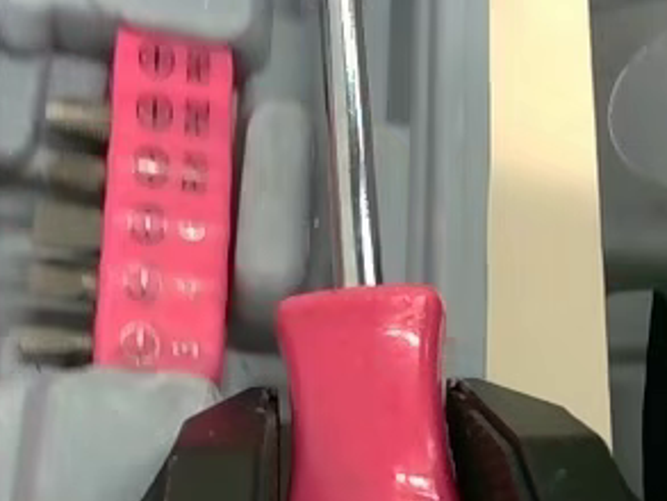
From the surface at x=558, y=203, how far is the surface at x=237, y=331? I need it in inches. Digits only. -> 2.5
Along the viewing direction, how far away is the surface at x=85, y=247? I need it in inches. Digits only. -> 4.4
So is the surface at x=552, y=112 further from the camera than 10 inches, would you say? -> No
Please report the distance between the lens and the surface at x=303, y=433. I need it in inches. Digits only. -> 3.4
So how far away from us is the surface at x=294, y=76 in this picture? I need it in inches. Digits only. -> 5.3
